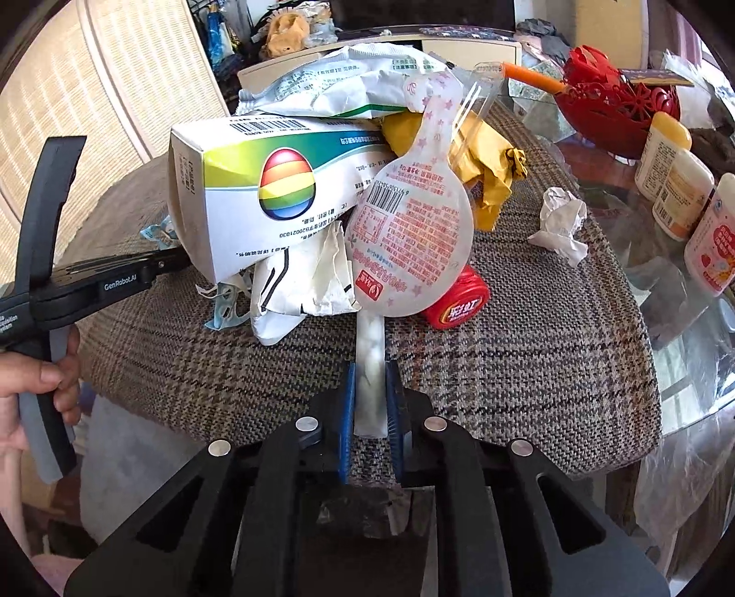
Query: I need to know: is point (429,286) over 24 cm from the camera? Yes or no?
Result: No
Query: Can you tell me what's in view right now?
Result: A pile of empty packaging, including a white box with a rainbow-striped egg shape on it, crumpled wrappers and a red cap, sits on a plaid fabric surface, with bottles and a red basket off to the right.
Query: i need the depth for the white stick located at (370,367)
Result: 12.1 cm
Query: Of point (566,463) and point (341,318), which is a longer way from the camera?
Result: Point (341,318)
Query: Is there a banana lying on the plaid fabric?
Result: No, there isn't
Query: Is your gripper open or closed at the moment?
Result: Mostly closed, around a white stick
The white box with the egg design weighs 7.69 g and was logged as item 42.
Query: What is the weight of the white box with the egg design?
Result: The white box with the egg design weighs 7.69 g.
